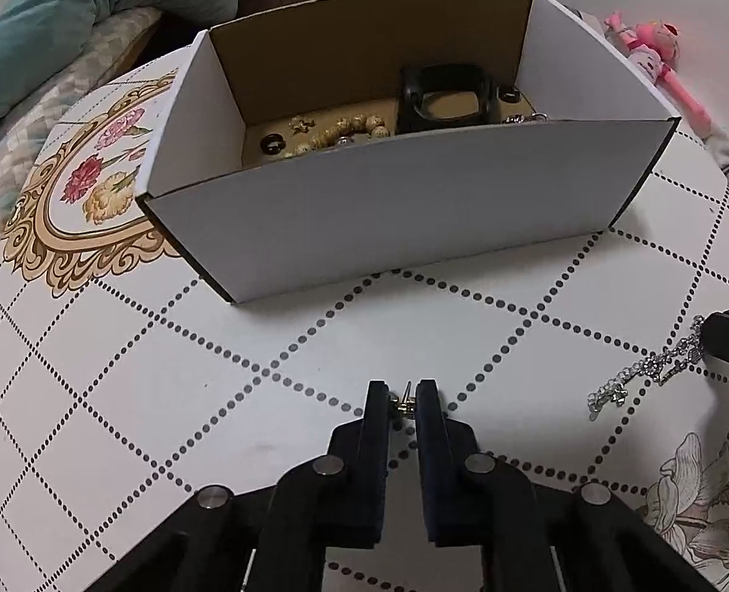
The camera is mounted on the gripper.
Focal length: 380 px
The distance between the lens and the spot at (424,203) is 11.4 cm.
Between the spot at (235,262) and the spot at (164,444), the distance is 8.1 cm.
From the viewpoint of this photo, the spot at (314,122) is 19.4 cm away.
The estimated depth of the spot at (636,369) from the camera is 12.1 cm.
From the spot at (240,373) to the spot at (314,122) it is 14.0 cm.
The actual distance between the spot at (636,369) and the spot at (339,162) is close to 13.6 cm.
